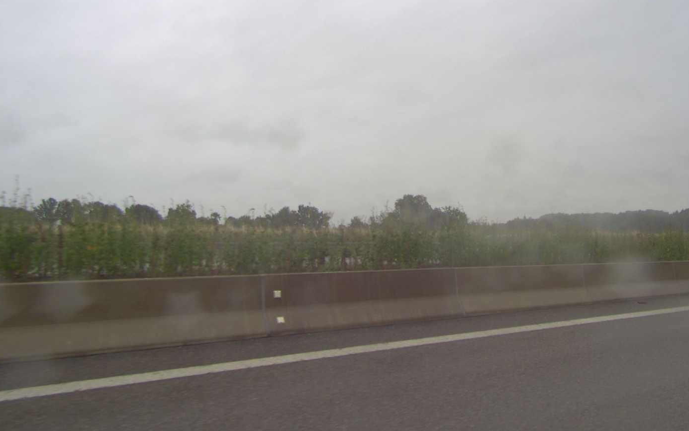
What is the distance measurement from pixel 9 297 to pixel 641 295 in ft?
37.8

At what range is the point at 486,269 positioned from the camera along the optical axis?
888 cm

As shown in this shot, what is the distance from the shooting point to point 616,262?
10787mm

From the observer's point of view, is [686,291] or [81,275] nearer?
[81,275]

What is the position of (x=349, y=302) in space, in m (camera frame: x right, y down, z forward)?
(0.09, 1.28, 7.41)

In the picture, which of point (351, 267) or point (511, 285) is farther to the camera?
point (511, 285)

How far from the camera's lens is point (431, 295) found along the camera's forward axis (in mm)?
8165

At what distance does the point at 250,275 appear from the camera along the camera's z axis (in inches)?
265

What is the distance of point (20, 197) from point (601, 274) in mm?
10591

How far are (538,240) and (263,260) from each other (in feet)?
20.1

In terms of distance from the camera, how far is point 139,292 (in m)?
6.05

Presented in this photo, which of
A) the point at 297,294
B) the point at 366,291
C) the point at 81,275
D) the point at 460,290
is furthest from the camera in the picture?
the point at 460,290

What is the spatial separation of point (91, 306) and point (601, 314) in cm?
787

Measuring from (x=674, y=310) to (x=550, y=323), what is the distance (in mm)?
3213

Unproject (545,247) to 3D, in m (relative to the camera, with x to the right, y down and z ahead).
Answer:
(4.27, 0.66, 10.24)

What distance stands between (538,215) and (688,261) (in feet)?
16.9

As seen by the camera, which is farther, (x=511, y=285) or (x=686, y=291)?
(x=686, y=291)

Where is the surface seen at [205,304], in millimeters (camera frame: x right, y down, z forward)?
(-1789, 1102, 6357)

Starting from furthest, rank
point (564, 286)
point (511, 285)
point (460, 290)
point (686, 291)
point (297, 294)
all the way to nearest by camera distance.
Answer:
point (686, 291)
point (564, 286)
point (511, 285)
point (460, 290)
point (297, 294)

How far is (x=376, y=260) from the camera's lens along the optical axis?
8055mm

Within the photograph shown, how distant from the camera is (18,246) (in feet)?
20.0

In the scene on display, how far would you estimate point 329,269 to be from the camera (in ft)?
24.1

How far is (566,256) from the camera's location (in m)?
10.3
